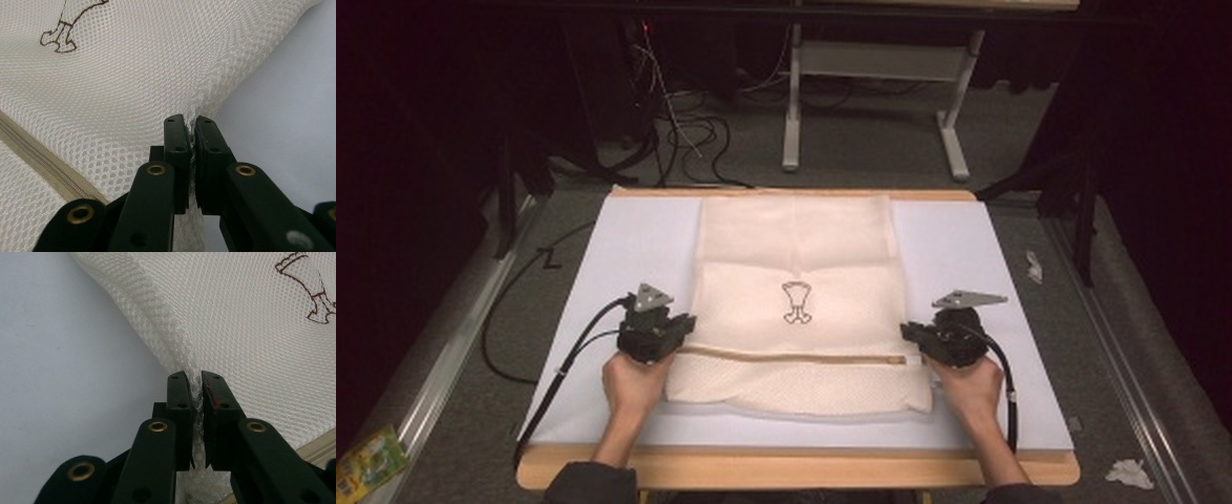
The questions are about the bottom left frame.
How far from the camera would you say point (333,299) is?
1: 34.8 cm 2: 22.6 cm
2
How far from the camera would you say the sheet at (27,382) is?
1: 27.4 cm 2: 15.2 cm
2
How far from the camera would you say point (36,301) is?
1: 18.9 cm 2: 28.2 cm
1
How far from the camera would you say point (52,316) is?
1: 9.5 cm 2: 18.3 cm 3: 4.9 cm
2
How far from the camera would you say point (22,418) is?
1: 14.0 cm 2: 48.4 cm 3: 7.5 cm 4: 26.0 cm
1
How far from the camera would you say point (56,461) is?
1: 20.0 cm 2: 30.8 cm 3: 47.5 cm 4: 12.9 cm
4
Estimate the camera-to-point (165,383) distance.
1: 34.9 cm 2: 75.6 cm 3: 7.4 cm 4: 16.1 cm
4
